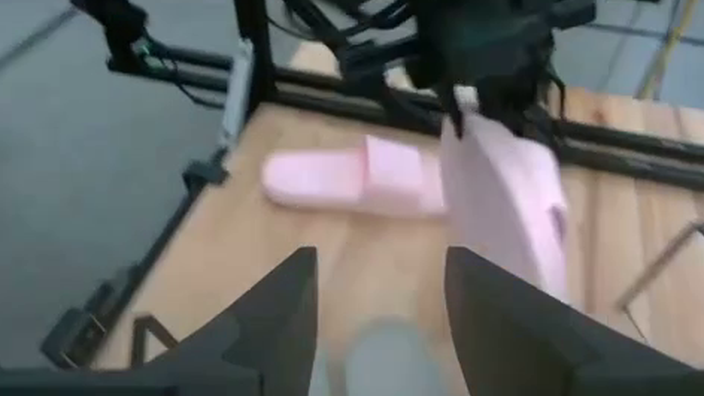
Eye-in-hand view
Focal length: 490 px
| the surface at <600, 250> depth (from camera) | 588 mm |
| the surface at <117, 229> depth (from camera) | 1657 mm |
| the surface at <624, 45> depth (from camera) | 2566 mm |
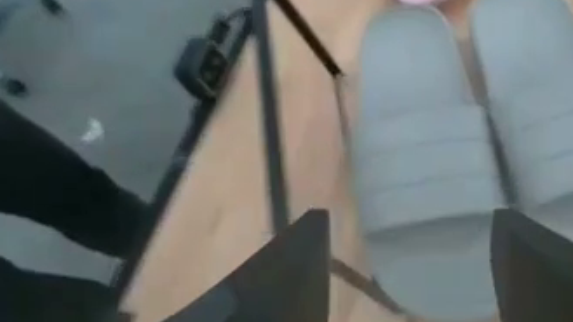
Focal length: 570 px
| the surface at <87, 152> depth (from camera) | 1884 mm |
| the surface at <526, 96> depth (from camera) | 344 mm |
| the surface at <21, 9> depth (from camera) | 2425 mm |
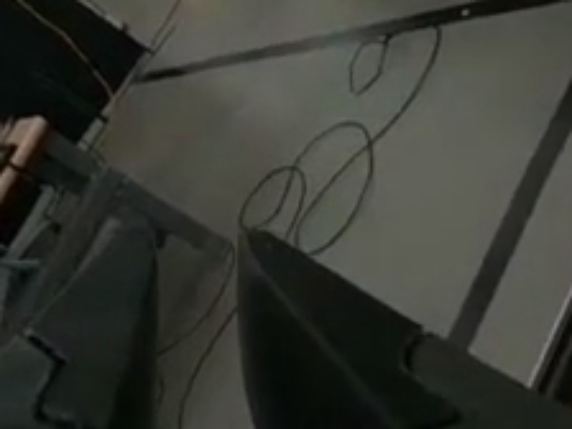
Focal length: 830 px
| the surface at <570, 180> depth (from camera) | 2174 mm |
| the surface at <243, 44> depth (from camera) | 4197 mm |
| the surface at <325, 57> depth (from camera) | 3485 mm |
